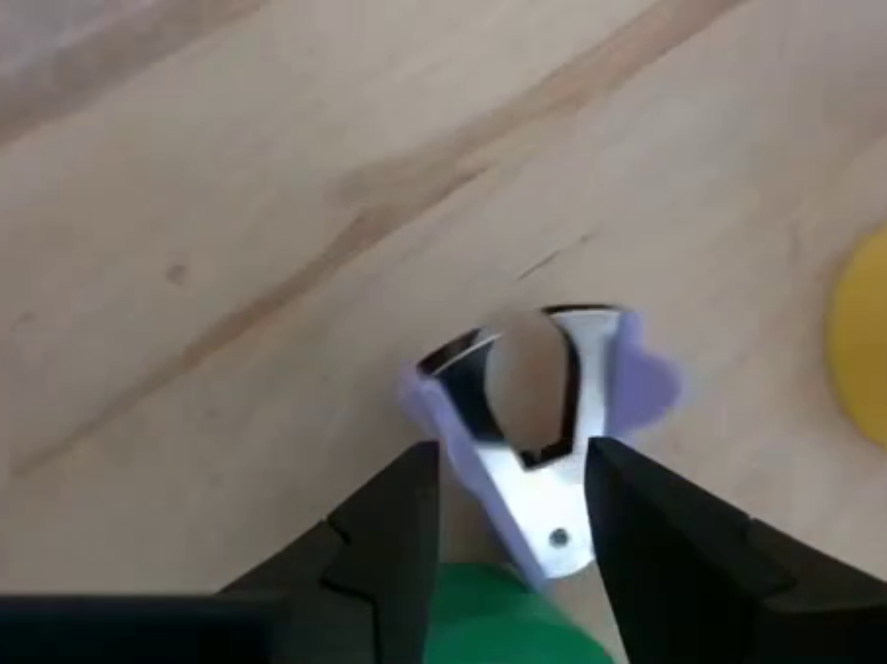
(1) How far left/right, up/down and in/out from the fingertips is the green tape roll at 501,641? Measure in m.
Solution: 0.002 to the left / 0.028 down / 0.012 back
